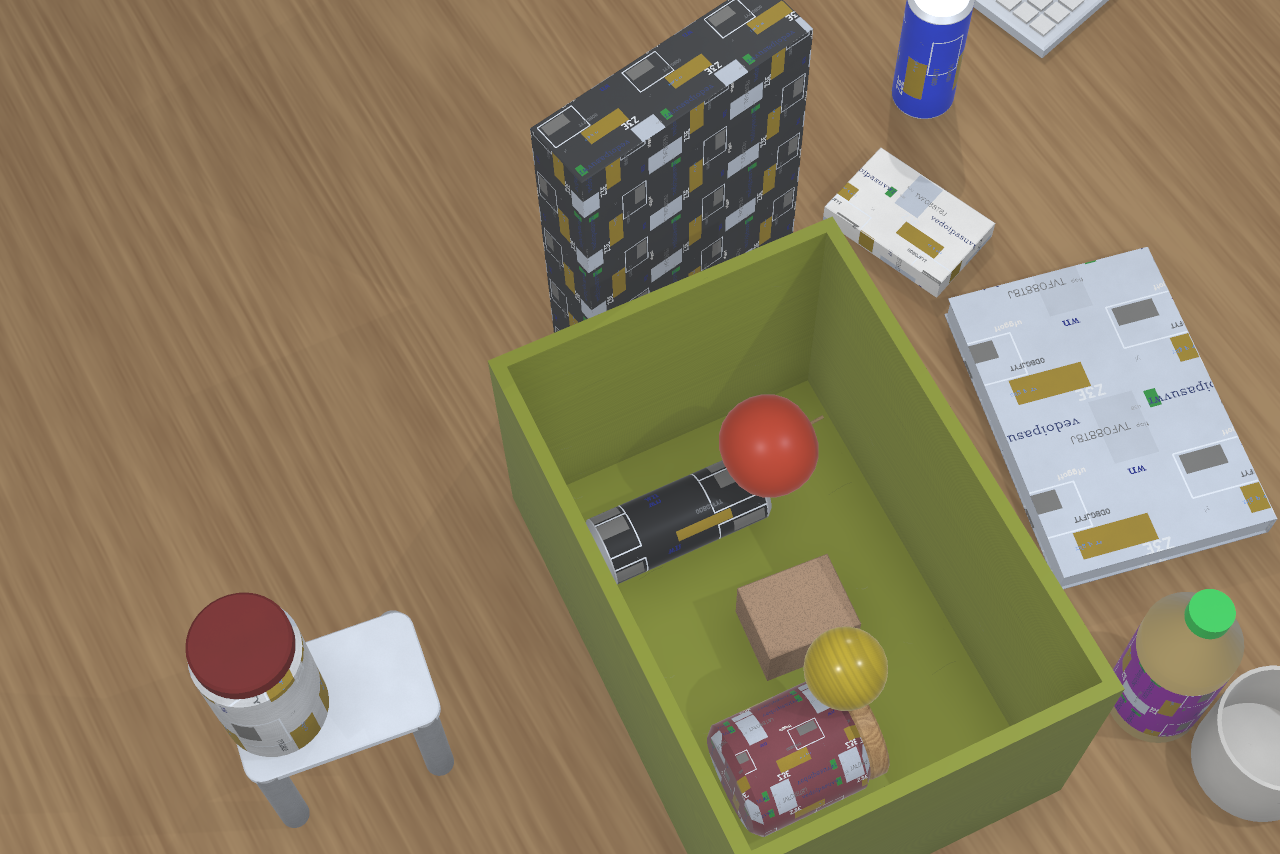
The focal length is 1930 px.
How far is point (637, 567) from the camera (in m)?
1.415
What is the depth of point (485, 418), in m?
1.514
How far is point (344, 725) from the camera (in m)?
1.286
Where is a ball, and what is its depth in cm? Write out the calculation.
Location: (845, 668)
Edges: (803, 669), (887, 669)
Size in pixels = 887 - 803 = 84 px
Actual size: about 5.6 cm
Depth = focal length * actual size / size in pixels = 1930 * 5.6 / 84 = 128.7 cm
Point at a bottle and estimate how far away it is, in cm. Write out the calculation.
Location: (1177, 664)
Edges: (1133, 635), (1218, 691)
Size in pixels = sqrt((1218 - 1133)^2 + (691 - 635)^2) = 102 px
Actual size: about 6.5 cm
Depth = focal length * actual size / size in pixels = 1930 * 6.5 / 102 = 123.0 cm
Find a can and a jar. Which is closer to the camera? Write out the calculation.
Can: at (674, 521), depth: about 141.3 cm
Jar: at (257, 674), depth: about 116.7 cm
Depths: 116.7 < 141.3
Closer: jar
